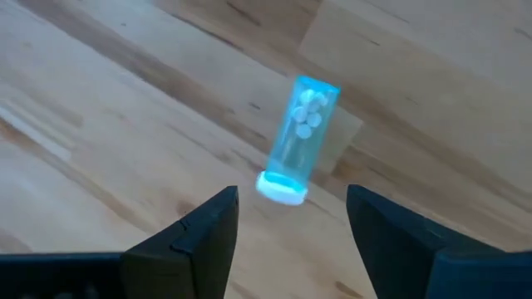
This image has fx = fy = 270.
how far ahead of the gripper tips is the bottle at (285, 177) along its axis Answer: 4 cm
